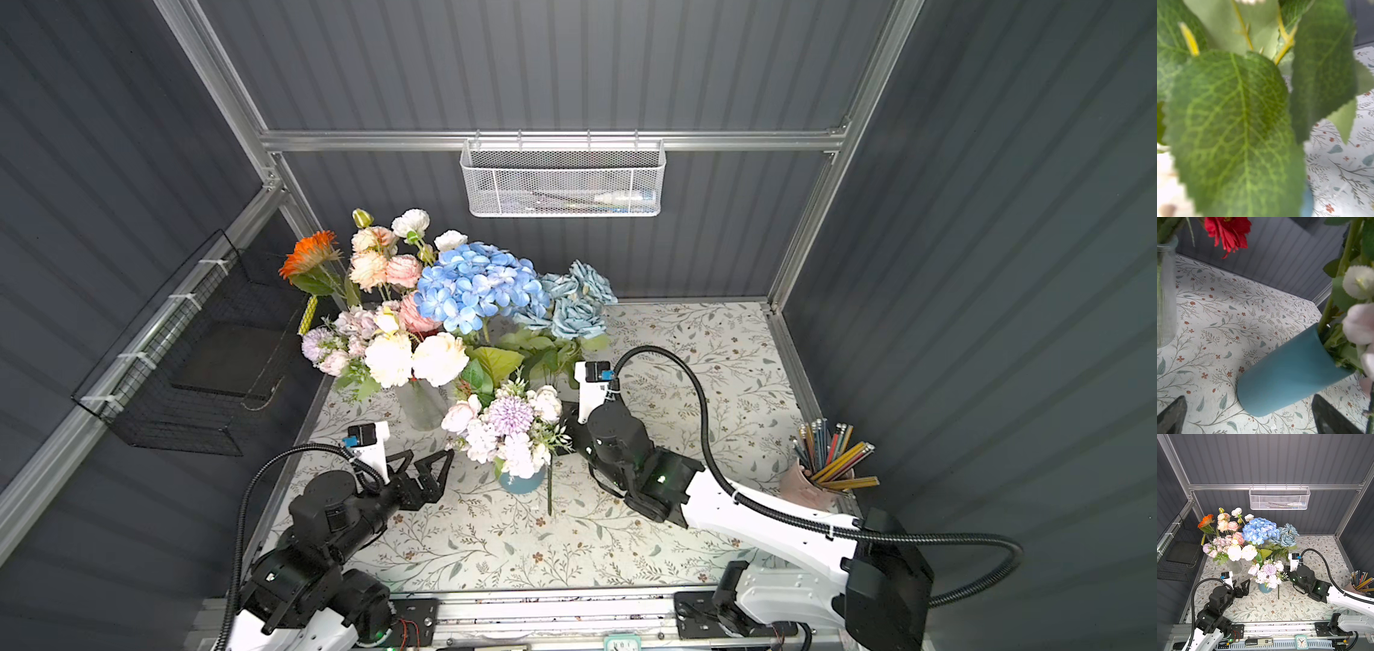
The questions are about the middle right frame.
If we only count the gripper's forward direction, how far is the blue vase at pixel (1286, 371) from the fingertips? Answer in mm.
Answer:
Estimated 74 mm.
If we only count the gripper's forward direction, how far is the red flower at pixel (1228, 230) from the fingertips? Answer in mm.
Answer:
Estimated 97 mm.
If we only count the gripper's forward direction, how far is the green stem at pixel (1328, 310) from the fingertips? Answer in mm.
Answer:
Estimated 88 mm.
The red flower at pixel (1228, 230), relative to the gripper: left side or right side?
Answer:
My answer: left.
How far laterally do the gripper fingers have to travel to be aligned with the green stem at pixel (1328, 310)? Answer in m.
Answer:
I'd say 0.101 m to the right.
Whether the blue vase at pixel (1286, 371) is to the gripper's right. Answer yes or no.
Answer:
Yes
